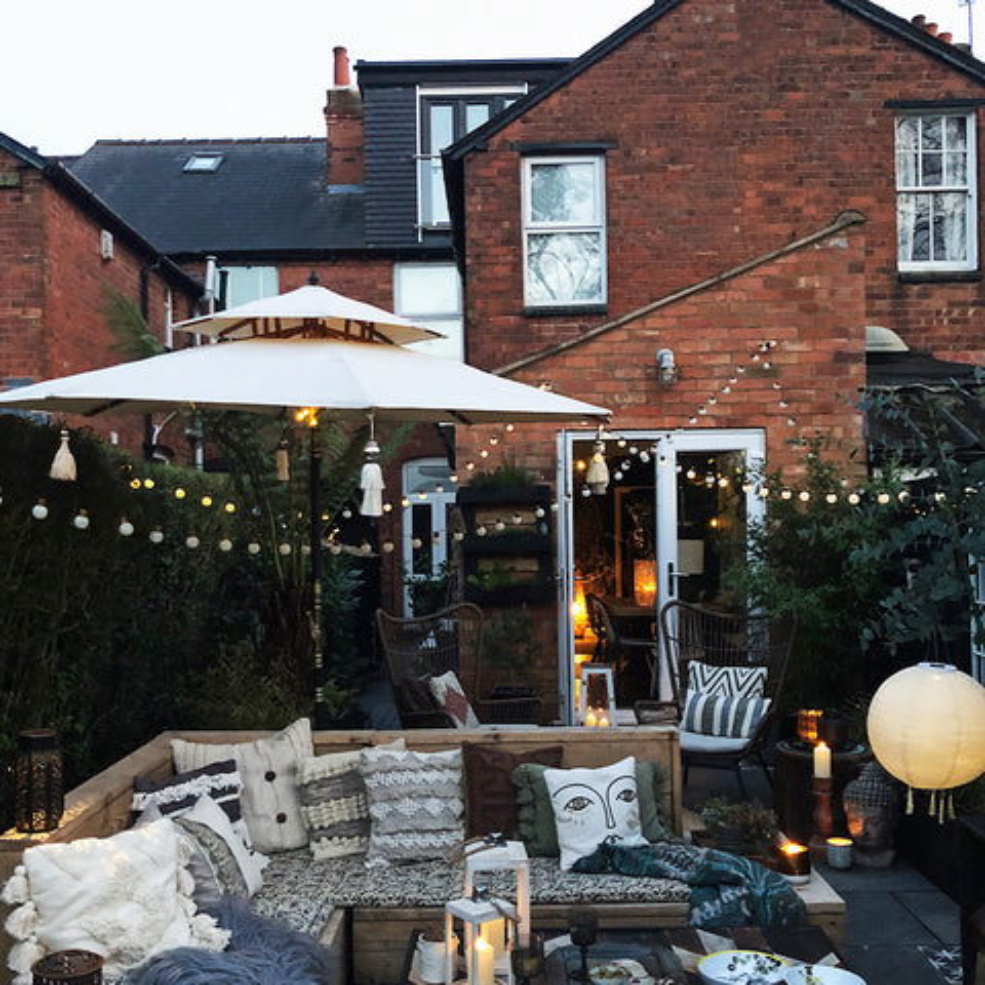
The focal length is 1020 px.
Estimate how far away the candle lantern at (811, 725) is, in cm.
557.4
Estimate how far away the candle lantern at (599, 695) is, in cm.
567.2
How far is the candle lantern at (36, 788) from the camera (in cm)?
326.8
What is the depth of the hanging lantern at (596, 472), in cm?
536.3
